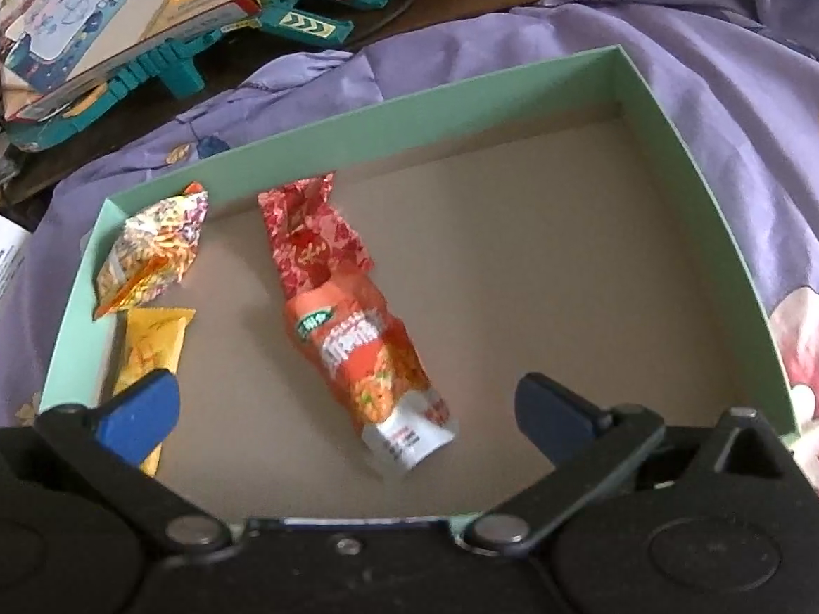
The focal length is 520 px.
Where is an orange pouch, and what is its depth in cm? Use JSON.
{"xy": [375, 369], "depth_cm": 25.1}
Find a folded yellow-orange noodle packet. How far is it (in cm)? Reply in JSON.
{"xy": [153, 253], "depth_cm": 30.8}
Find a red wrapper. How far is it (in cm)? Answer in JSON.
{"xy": [308, 235], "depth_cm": 32.3}
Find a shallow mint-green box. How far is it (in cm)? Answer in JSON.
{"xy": [699, 179], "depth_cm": 19.8}
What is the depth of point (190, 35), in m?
0.471
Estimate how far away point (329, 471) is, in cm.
24.4
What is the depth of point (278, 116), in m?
0.430
